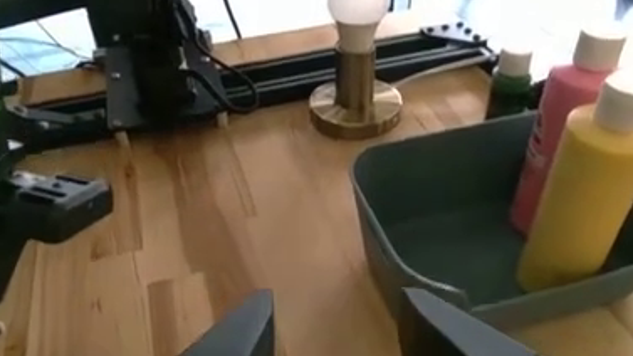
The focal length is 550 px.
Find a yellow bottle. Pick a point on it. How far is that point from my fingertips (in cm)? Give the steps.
Where the fingertips would meet: at (347, 306), depth ≈ 10.9 cm
Yellow bottle: at (610, 140), depth ≈ 29.1 cm
Forward = object depth - fingertip depth = 29.1 - 10.9 = 18.2 cm
Right of the fingertips ≈ 15.9 cm
Down from the fingertips ≈ -5.8 cm
Total distance = sqrt(forward^2 + right^2 + down^2) = sqrt(18.2^2 + 15.9^2 + (-5.8)^2) = 24.9 cm
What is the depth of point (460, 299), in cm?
30.5
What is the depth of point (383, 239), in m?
0.331
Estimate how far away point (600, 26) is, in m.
0.336
